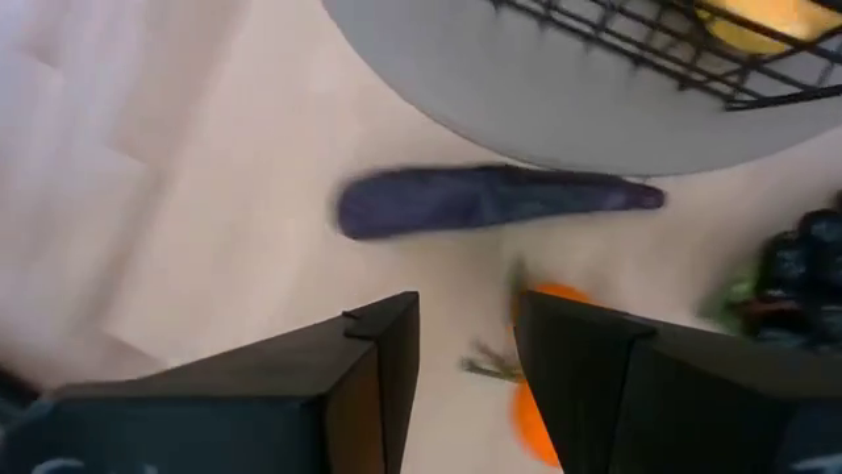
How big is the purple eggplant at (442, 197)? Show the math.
Actual size: about 17.6 cm
Endpoints: (336, 209), (625, 179)
Apparent size = sqrt((625 - 336)^2 + (209 - 179)^2) = 291 px
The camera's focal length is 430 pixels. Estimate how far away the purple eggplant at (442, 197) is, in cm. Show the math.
Distance from the camera = focal length * actual size / apparent size = 430 * 17.6 / 291 = 26.0 cm
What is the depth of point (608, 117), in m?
0.243
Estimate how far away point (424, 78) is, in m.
0.255
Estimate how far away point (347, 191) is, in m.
0.276
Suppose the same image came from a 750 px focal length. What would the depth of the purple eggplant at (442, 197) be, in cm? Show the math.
Distance from the camera = focal length * actual size / apparent size = 750 * 17.6 / 291 = 45.4 cm
